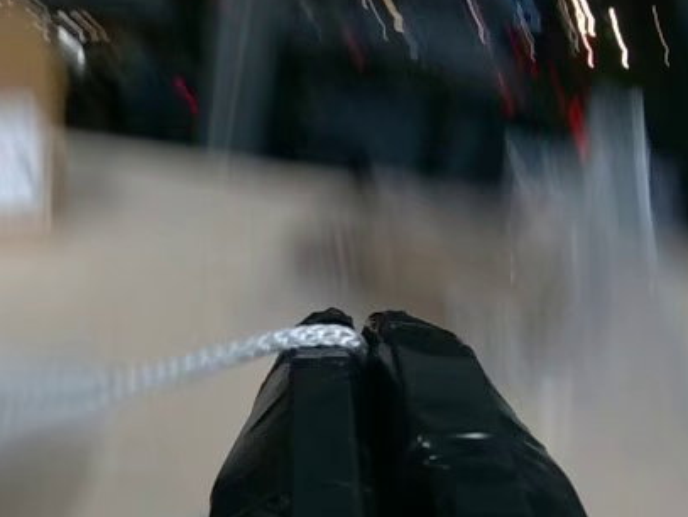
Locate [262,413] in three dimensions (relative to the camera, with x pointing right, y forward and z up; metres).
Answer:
(-0.009, 0.072, -0.017)

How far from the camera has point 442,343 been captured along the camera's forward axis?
0.080 metres

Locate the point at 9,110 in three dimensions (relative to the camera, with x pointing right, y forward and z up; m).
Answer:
(-0.196, 0.375, 0.087)

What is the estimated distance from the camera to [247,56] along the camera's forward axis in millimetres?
877

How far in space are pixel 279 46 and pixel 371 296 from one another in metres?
0.659

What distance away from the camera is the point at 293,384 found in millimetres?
72

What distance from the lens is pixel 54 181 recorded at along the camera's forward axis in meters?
0.405

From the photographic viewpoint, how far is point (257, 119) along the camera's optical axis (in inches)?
35.24

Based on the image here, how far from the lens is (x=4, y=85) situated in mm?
368

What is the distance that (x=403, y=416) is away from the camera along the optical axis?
0.067 meters

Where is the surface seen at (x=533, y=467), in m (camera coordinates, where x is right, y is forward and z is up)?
(0.018, 0.064, -0.020)

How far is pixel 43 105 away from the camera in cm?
38.2

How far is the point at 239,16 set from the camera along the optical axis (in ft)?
2.887
